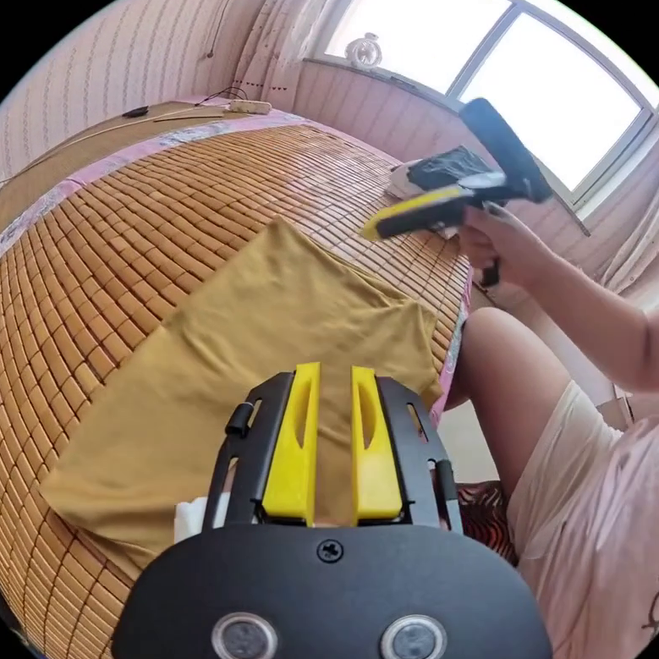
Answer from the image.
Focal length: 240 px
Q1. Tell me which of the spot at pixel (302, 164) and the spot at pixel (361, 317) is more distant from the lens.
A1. The spot at pixel (302, 164).

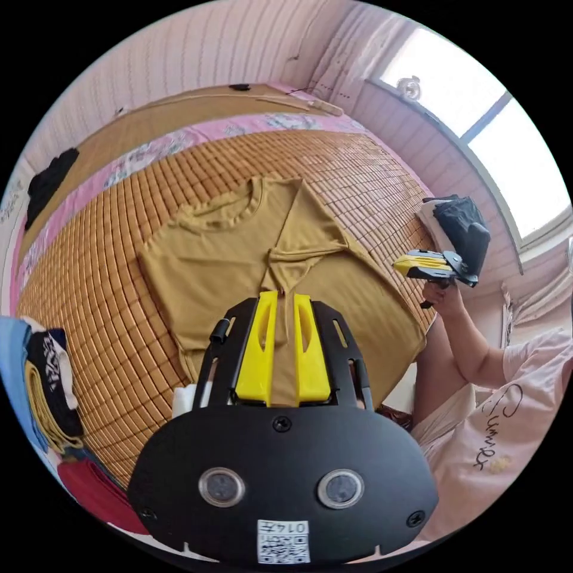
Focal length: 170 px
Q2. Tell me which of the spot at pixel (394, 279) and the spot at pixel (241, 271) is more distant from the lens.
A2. The spot at pixel (394, 279).

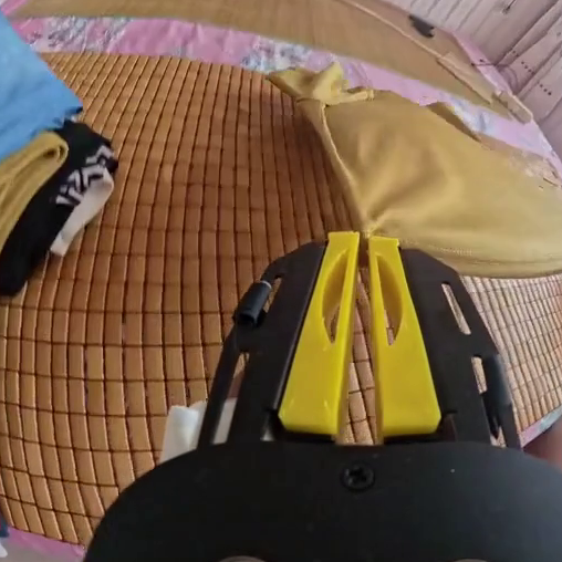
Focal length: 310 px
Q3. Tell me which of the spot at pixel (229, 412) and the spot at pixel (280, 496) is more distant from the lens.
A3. The spot at pixel (229, 412).

